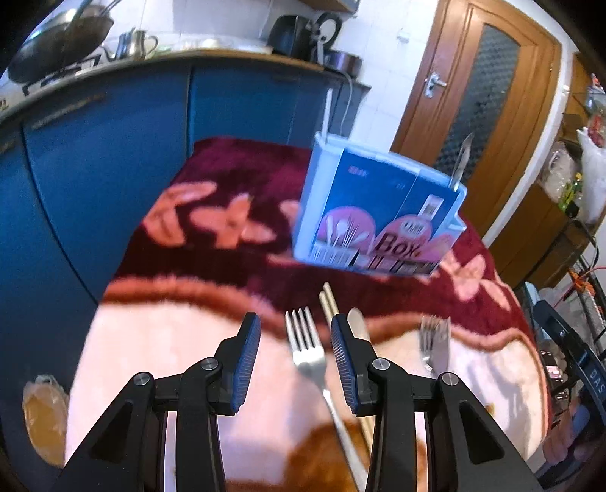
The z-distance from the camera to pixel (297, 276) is 21.9 cm.
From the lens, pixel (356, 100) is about 117.4 cm away.
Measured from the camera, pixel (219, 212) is 26.4 cm away.
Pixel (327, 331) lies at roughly 18.6 cm from the camera.
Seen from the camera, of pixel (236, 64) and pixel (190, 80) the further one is pixel (236, 64).
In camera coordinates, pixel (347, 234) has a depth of 21.0 cm.
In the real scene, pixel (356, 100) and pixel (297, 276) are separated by 143.2 cm, point to point.
